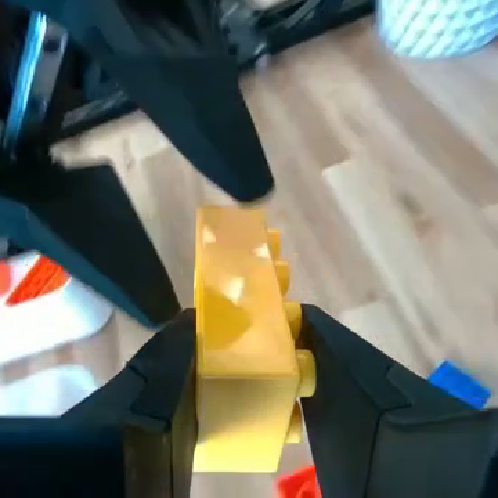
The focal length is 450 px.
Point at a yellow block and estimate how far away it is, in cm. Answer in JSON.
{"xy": [252, 385], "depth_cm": 8.4}
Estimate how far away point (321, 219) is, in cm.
39.8
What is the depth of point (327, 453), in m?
0.077
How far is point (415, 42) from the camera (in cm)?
46.2
